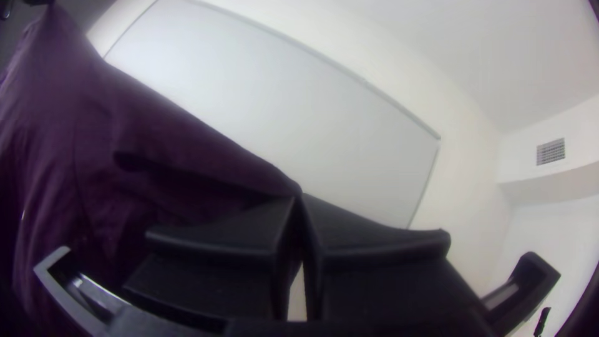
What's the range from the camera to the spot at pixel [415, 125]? 848 millimeters
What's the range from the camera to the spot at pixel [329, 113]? 798 millimeters
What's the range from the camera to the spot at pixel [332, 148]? 771 millimeters
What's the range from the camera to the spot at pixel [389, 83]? 871 millimeters
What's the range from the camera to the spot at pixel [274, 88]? 787 millimeters
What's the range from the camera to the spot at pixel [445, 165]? 830 millimeters
